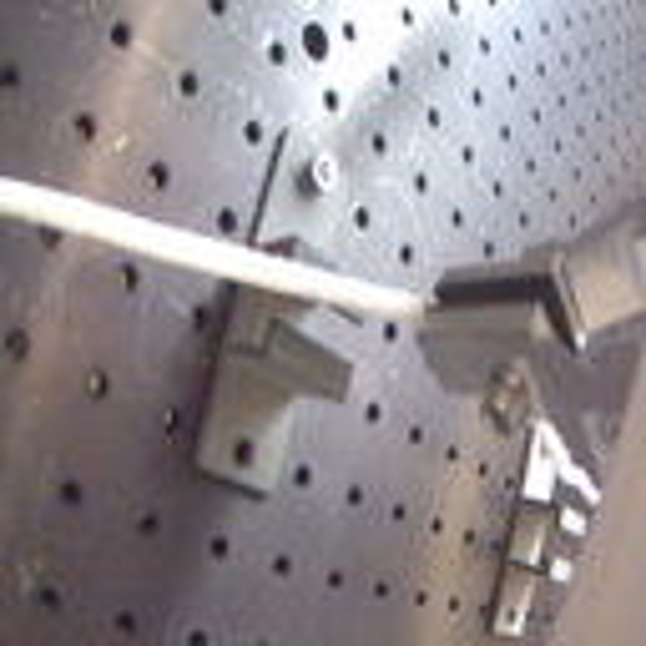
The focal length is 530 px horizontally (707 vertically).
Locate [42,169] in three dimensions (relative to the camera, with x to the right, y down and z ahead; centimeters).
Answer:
(-7.8, -3.3, 12.9)

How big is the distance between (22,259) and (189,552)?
82mm

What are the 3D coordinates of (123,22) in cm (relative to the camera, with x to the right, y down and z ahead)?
(-6.1, -6.9, 14.2)

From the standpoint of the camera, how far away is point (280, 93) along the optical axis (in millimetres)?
175

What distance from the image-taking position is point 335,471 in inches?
7.47

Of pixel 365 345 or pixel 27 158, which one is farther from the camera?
pixel 365 345

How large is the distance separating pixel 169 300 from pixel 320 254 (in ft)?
0.15

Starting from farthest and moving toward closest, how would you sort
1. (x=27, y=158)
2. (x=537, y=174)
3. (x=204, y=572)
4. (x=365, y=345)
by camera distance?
1. (x=537, y=174)
2. (x=365, y=345)
3. (x=204, y=572)
4. (x=27, y=158)

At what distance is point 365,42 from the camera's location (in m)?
0.20

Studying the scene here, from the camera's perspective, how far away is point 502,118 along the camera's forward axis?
9.95 inches

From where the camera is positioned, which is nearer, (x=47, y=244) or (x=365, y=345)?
(x=47, y=244)

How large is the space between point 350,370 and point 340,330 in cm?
3.3

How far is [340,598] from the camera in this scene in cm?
19.2

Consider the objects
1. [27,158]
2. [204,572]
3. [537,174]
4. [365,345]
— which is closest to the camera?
[27,158]

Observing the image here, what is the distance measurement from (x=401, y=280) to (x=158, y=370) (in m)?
0.10

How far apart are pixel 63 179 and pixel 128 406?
5.2 centimetres

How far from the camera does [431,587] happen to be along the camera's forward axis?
0.22 metres

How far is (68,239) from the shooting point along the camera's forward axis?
13.4 cm

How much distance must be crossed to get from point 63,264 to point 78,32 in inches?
2.02

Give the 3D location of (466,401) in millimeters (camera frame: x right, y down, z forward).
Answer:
(63, 25, 234)

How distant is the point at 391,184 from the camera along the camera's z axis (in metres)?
0.21

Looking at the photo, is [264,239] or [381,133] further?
[381,133]

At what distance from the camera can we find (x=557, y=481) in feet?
0.95
